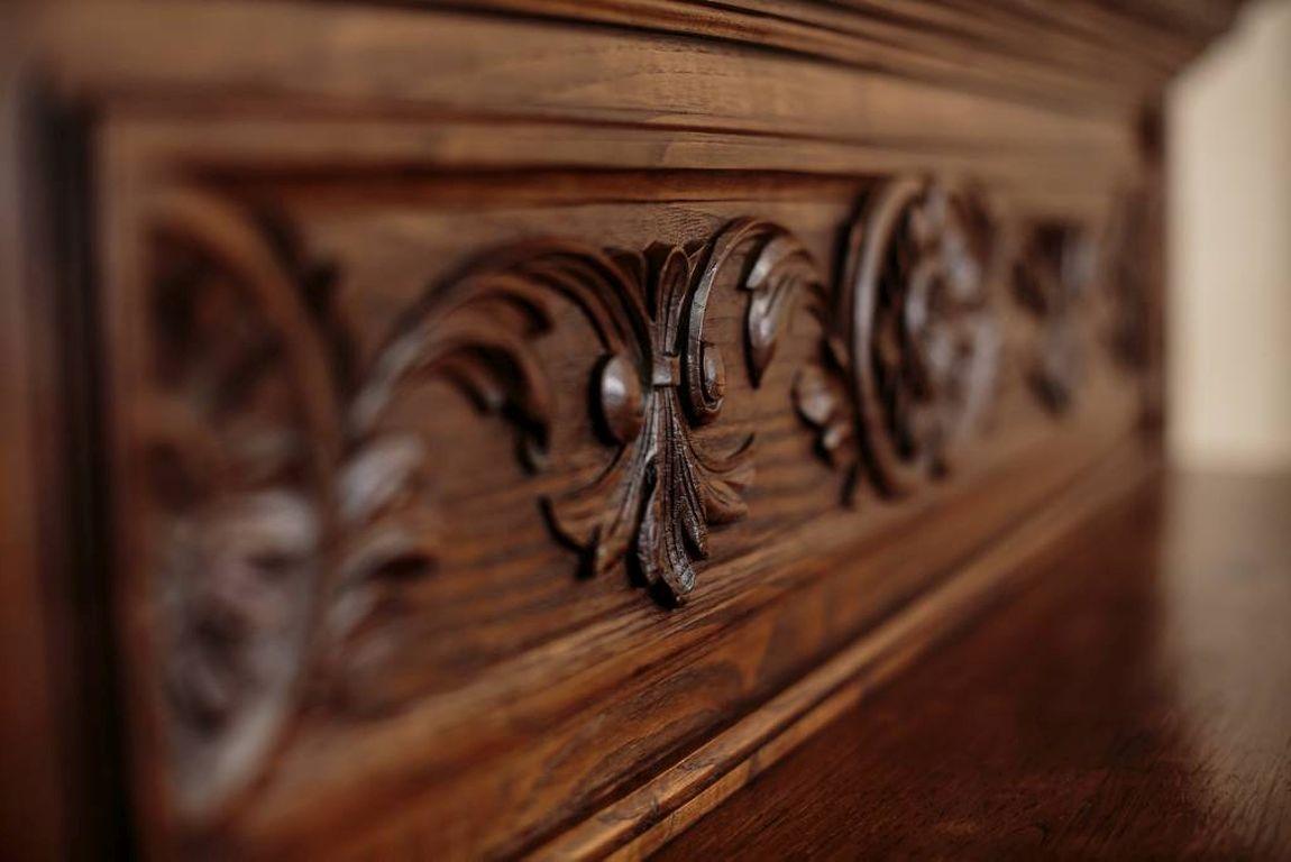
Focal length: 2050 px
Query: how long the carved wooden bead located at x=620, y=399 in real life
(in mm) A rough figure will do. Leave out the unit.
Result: 21
